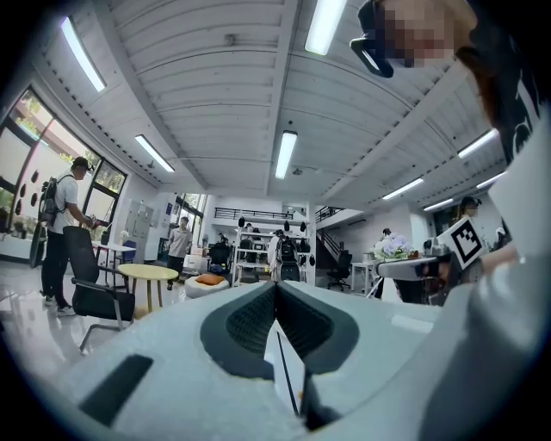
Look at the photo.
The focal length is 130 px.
### Is the distance from the camera to the surface at 308,211 smaller than the distance from the camera to the surface at 370,183? Return a boolean.
false

### What depth does the camera see the surface at 361,166 at? Use a full sentence.
In camera coordinates, the surface at 361,166 has a depth of 2.37 metres.

### between the surface at 315,116 and the surface at 269,189 which is further from camera
Use a full sentence.
Of the surface at 315,116 and the surface at 269,189, the camera is farther from the surface at 269,189.

### Is the surface at 366,259 more remote from the camera than the surface at 217,288? Return a boolean.
true

